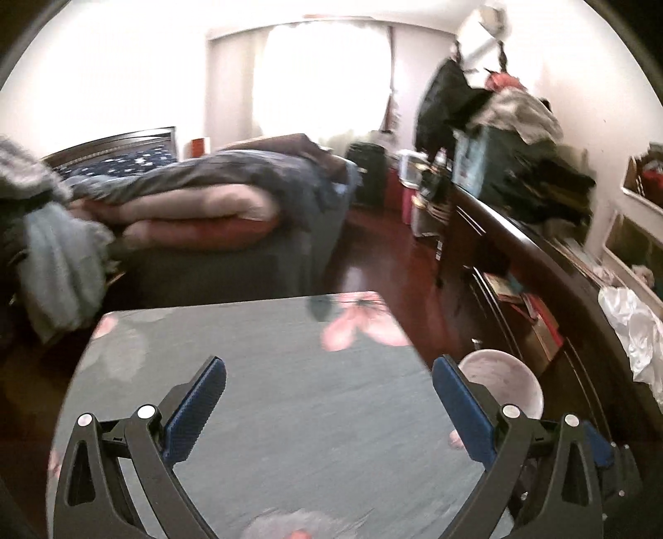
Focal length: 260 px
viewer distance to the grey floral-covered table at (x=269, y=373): 325 mm
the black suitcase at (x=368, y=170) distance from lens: 2549 mm
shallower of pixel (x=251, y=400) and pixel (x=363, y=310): Pixel (x=251, y=400)
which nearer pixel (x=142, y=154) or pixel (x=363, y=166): Pixel (x=142, y=154)
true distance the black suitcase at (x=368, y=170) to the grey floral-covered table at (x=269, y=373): 2664 mm
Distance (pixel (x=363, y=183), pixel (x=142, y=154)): 2290 mm
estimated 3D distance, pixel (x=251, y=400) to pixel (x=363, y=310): 250 mm
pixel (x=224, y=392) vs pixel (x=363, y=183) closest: Pixel (x=224, y=392)
